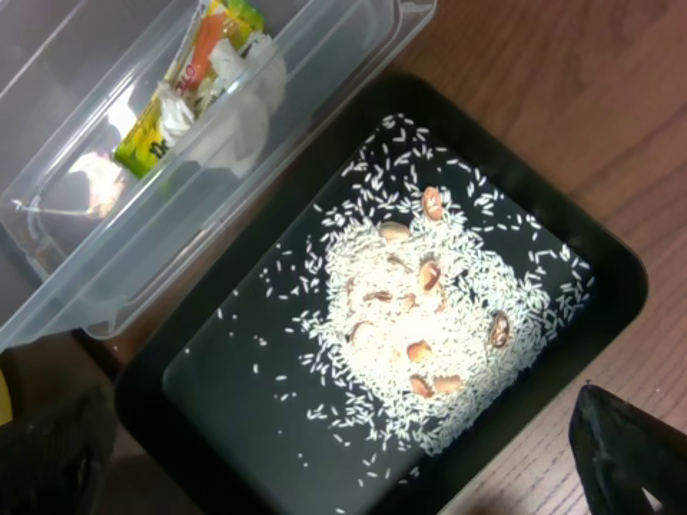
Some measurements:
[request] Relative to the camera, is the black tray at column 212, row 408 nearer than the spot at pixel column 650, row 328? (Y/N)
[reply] N
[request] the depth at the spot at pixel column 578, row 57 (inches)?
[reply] About 10.8 in.
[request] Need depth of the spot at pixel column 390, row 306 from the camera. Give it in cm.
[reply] 28.8 cm from the camera.
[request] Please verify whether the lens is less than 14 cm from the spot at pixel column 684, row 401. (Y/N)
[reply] N
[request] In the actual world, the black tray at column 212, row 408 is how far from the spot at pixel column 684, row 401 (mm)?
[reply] approx 285 mm
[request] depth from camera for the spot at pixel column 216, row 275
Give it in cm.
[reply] About 30.0 cm from the camera.
